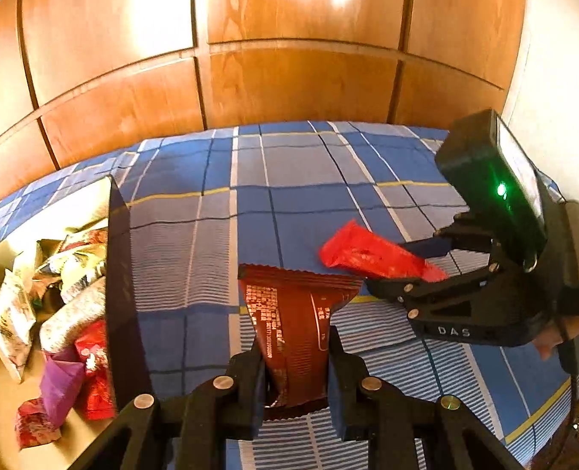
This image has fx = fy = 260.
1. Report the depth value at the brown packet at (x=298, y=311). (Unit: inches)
Somewhere near 3.7 inches.
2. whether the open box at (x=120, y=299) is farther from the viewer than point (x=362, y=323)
No
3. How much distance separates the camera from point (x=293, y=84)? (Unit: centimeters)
44.2 centimeters from the camera.
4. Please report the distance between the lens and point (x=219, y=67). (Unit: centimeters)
The depth is 39.4 centimeters.
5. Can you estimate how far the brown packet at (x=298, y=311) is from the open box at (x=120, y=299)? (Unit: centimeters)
The distance is about 13.5 centimeters.
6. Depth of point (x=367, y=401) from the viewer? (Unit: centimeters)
6.3 centimeters.
